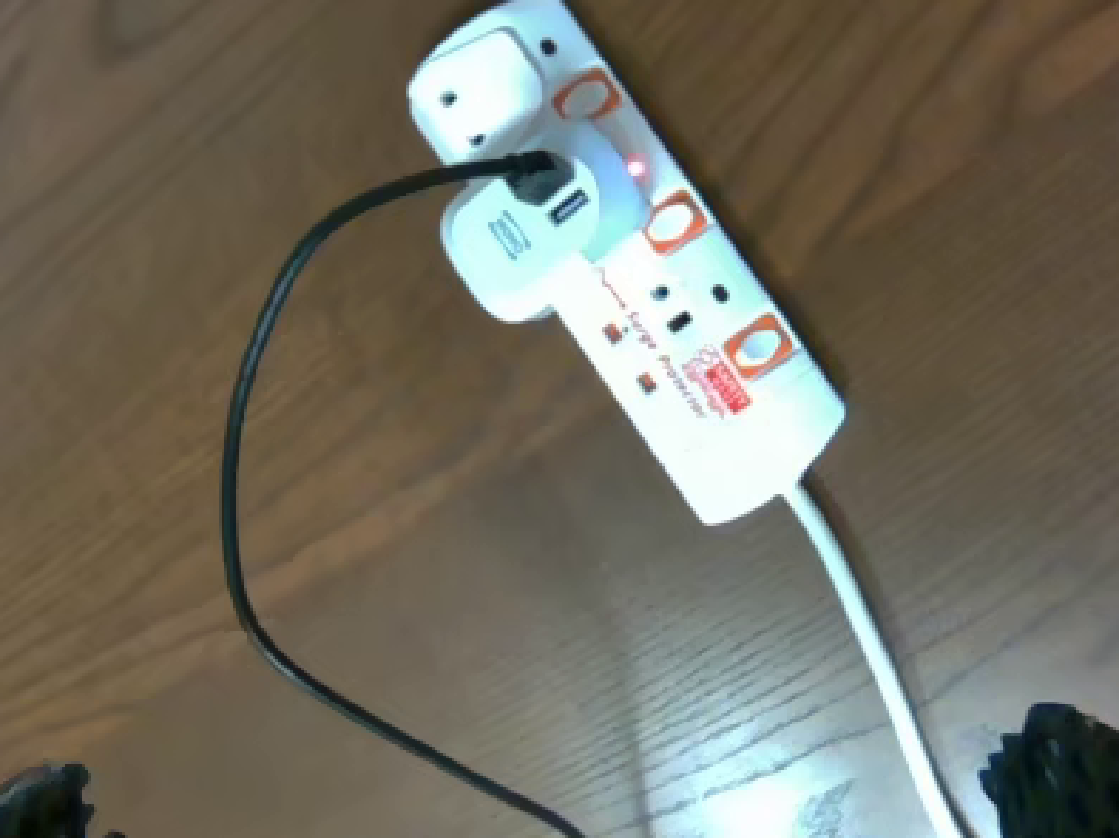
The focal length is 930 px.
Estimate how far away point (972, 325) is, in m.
0.33
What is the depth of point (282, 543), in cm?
42.9
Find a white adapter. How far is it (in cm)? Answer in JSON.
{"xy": [592, 242], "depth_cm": 30.5}
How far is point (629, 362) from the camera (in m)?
0.34
